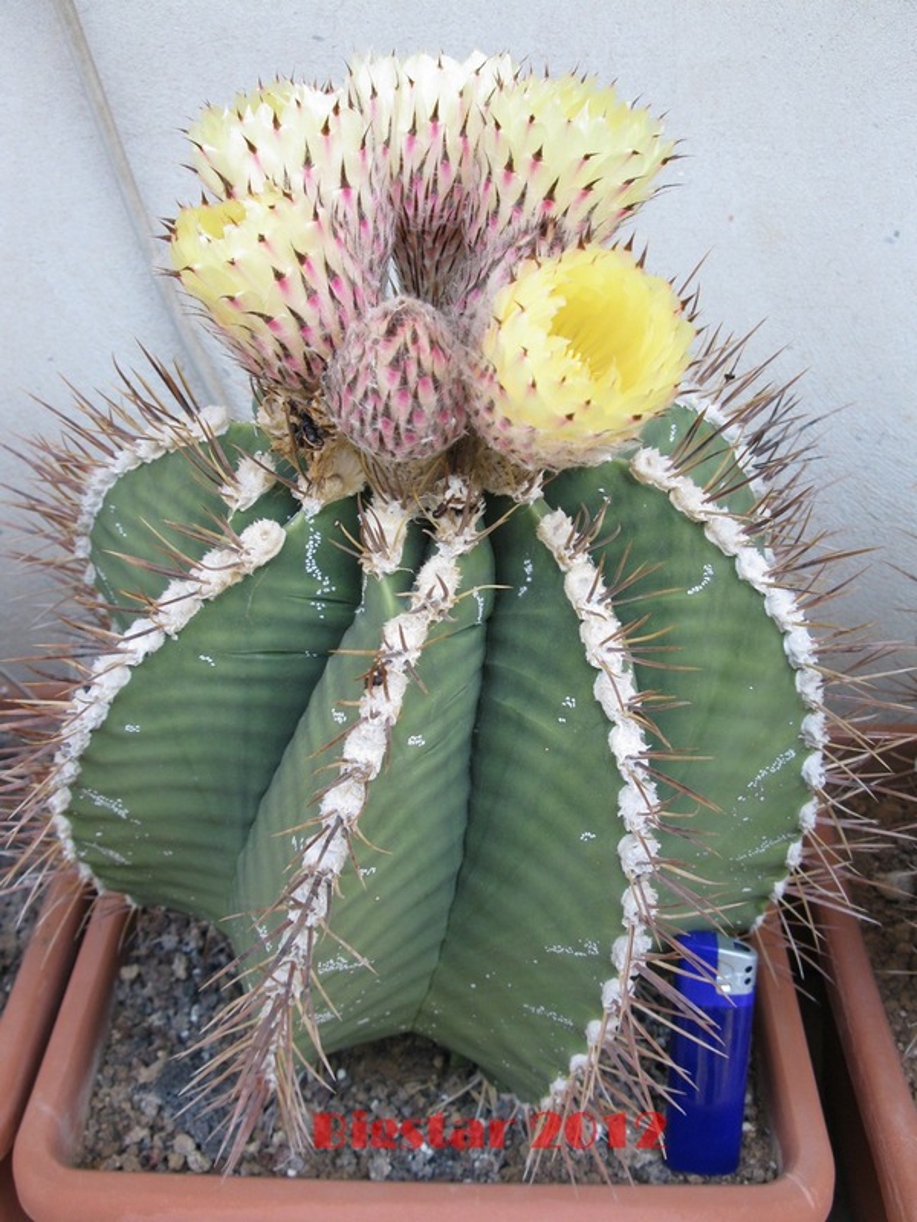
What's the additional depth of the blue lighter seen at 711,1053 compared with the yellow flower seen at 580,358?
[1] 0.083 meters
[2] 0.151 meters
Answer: 2
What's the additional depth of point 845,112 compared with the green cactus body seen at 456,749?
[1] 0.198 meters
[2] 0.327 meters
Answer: 1
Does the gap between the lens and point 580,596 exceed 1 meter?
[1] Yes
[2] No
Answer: 2
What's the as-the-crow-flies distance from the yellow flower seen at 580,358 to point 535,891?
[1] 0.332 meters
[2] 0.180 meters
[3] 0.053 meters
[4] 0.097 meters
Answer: 2
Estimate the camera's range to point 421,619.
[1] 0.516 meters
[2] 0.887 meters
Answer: 1
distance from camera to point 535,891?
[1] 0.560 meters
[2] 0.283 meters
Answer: 1
